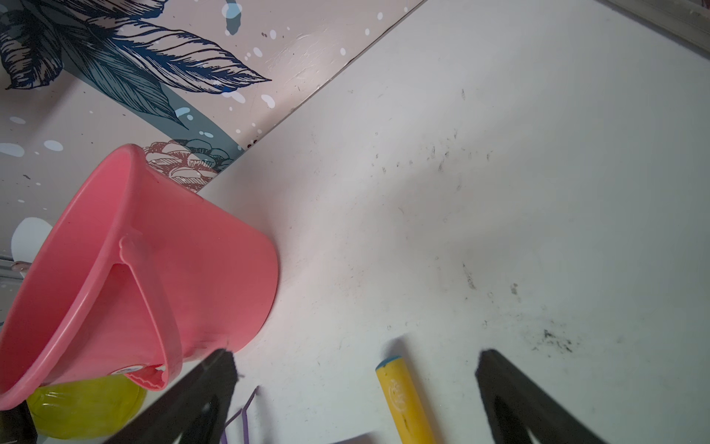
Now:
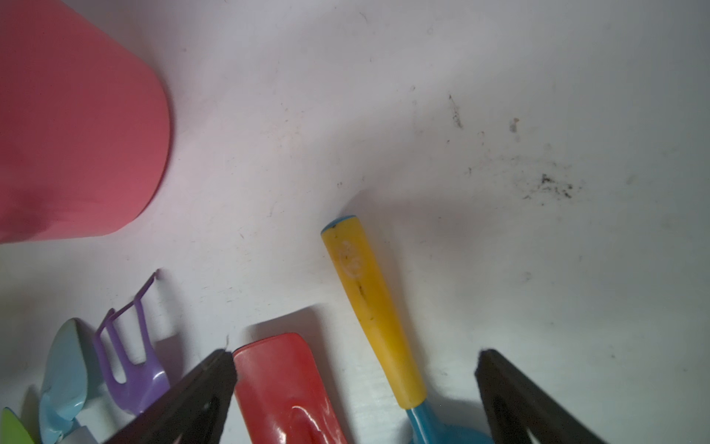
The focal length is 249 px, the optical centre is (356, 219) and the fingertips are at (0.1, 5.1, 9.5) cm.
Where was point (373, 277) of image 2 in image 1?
[416, 411]
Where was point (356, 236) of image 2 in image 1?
[401, 375]
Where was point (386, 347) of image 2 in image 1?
out of view
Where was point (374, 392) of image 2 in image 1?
out of view
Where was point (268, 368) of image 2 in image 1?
out of view
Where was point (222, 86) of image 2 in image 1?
[311, 251]
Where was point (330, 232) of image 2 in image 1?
[382, 370]
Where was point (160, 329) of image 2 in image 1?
[254, 440]
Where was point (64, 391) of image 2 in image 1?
out of view
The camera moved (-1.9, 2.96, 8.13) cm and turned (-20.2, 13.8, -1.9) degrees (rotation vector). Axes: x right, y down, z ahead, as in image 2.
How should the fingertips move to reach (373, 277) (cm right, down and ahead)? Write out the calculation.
Same point in image 1: (416, 411)
Lens distortion: small
Without the rotation = (416, 411) rotated by (20.2, -13.8, 1.9) degrees = (346, 295)
Disparity in x = 346 - 373 = -27 px
Pixels from centre = 346 - 356 = -10 px
Depth = (focal length * move right - pixels from centre * move ahead) / disparity = (249 * (-1.9) - (-10) * 8.13) / (-27) = (-473.1 - (-81.3)) / (-27) = -391.8 / (-27) = 14.5 cm
Right of the camera: about 1.0 cm
Down from the camera: about 3.2 cm
Offset = (right, down, depth) - fingertips = (1.0, 3.2, 14.5) - (0.1, 5.1, 9.5) = (0.9, -1.9, 5.0) cm
Is that point where the fingertips would close? no
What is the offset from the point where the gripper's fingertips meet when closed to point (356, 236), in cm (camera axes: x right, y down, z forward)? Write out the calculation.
Same point in image 1: (401, 375)
Lens distortion: small, but non-square pixels can throw off triangulation
Estimated depth: about 14.4 cm
Right of the camera = (x - centre x) * depth / focal length = (356 - 356) * 14.4 / 249 = 0.0 cm
Down from the camera = (y - centre y) * depth / focal length = (236 - 219) * 14.4 / 249 = 1.0 cm
Offset = (right, down, depth) - fingertips = (0.0, 1.0, 14.4) - (0.1, 5.1, 9.5) = (-0.1, -4.1, 4.9) cm
Is that point where the fingertips would close? no
